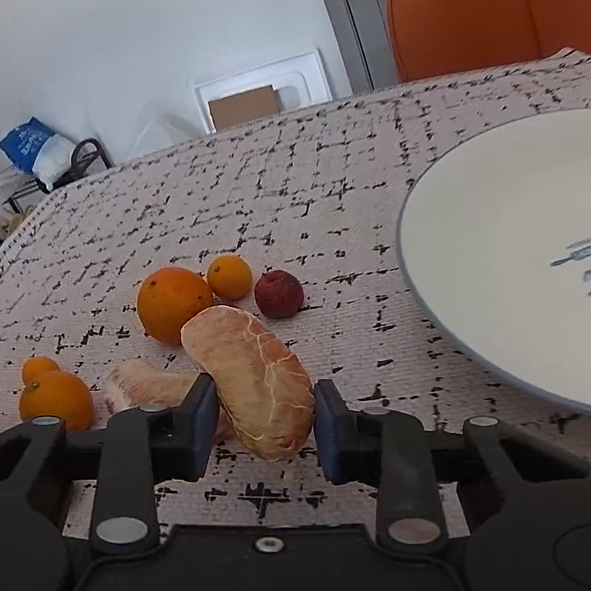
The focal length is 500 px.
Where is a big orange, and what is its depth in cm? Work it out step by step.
Pixel: (172, 295)
Endpoints: (145, 332), (194, 273)
Apparent span = √((194 - 145)² + (332 - 273)²) = 77 px
True span ≈ 4.1 cm
Distance = focal length · true span / apparent span = 500 · 4.1 / 77 = 26.6 cm
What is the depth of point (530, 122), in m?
0.24
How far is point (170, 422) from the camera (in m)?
0.10
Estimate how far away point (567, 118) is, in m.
0.24
